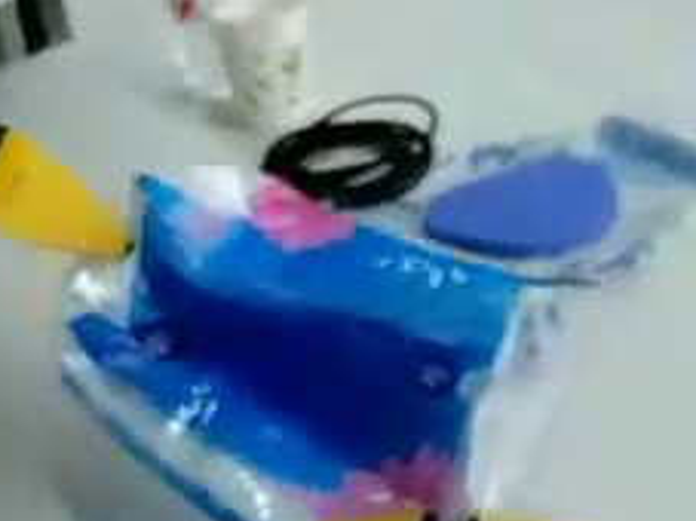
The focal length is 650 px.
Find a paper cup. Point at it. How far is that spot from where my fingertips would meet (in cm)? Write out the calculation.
Where the fingertips would meet: pixel (493, 490), depth ≈ 12.8 cm
Paper cup: pixel (265, 29), depth ≈ 39.3 cm
Forward = object depth - fingertip depth = 39.3 - 12.8 = 26.5 cm
Right of the fingertips ≈ -12.3 cm
Down from the fingertips ≈ -18.1 cm
Straight-line distance = √(forward² + right² + down²) = √(26.5² + (-12.3)² + (-18.1)²) = 34.4 cm
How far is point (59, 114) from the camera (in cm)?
47.7
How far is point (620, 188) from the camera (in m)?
0.341
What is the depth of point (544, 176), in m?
0.350
